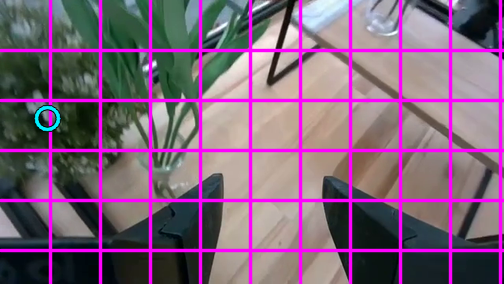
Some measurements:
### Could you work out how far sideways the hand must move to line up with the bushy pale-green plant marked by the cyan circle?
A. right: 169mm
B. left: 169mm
B

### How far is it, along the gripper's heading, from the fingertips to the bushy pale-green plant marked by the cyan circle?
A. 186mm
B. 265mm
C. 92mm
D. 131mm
C

